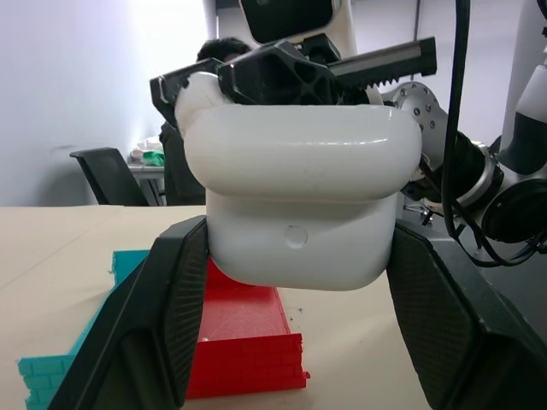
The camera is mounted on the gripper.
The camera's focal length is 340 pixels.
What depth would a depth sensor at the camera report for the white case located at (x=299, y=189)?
The distance from the camera to the white case located at (x=299, y=189) comes out to 7.6 centimetres.

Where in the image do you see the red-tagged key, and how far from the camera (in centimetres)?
This image doesn't seem to have a red-tagged key in it.

